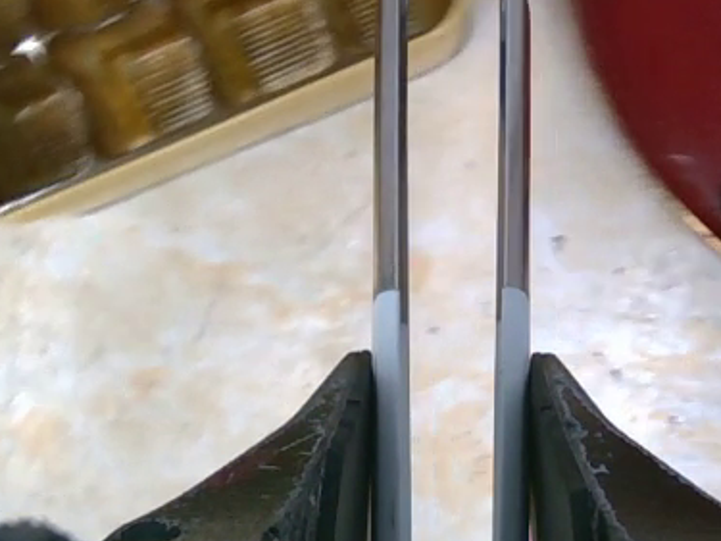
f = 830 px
How far away from the viewer does pixel (8, 334) sit in centimeters? Answer: 34.6 cm
For this image, determine the depth of pixel (395, 382). Answer in centimeters. Answer: 13.5 cm
What's the distance to pixel (458, 206) from the camera position in centimeters? Answer: 31.6 cm
distance from camera to pixel (552, 474) in centimeters? Answer: 9.8 cm
I'd like the distance from the camera to pixel (337, 89). Answer in centimeters. Answer: 27.7 cm
Along the viewing direction, how far away is pixel (335, 322) in centimeters? Answer: 32.8 cm
